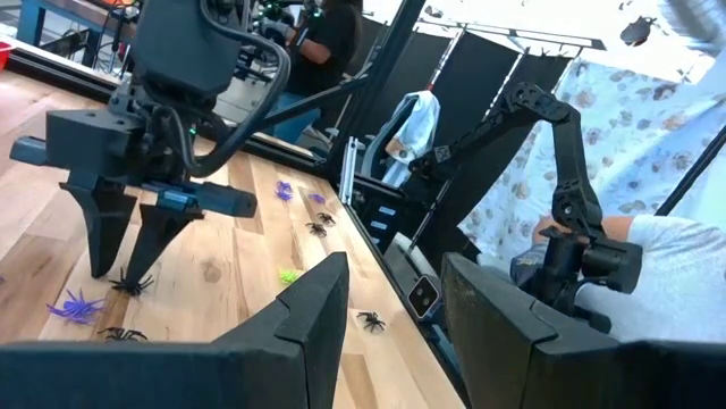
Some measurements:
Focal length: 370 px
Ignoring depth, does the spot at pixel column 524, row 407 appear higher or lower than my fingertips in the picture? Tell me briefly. The spot at pixel column 524, row 407 is lower in the picture.
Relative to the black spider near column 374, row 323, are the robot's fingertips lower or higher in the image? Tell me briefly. In the image, the robot's fingertips appear higher than the black spider near column 374, row 323.
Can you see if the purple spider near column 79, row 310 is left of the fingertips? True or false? true
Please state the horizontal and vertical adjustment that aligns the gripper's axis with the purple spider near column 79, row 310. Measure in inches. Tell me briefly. Move 8.8 inches left and 4.3 inches down.
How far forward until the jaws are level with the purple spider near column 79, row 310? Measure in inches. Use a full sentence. In the pointing direction, the distance still to close between the jaws and the purple spider near column 79, row 310 is 5.1 inches.
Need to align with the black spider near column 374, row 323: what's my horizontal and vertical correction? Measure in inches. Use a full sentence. Relative to where the gripper currently aims, the black spider near column 374, row 323 lies 0.0 inches left and 8.6 inches down.
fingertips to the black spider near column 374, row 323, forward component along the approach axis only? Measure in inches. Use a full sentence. The gripper's remaining advance to be level with the black spider near column 374, row 323 is 10.4 inches.
